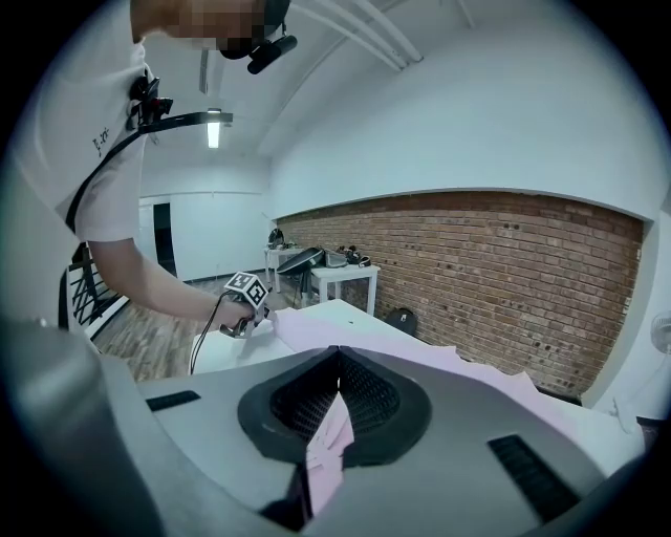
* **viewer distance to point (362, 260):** 1460mm.
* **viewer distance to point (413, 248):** 1324mm.
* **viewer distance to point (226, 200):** 3161mm.
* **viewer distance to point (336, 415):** 223mm.
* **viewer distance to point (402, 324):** 1353mm.
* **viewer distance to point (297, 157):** 2394mm.
